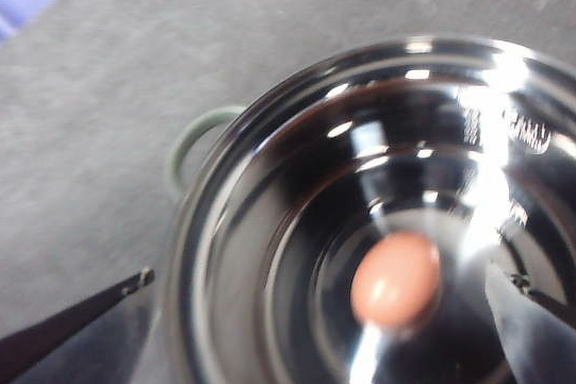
(1) Please tell me the depth of the egg @ [396, 279] as seen from the camera.
Solution: about 255 millimetres
(2) lateral delta fingertips to the egg @ [396, 279]
Solution: 37 millimetres right
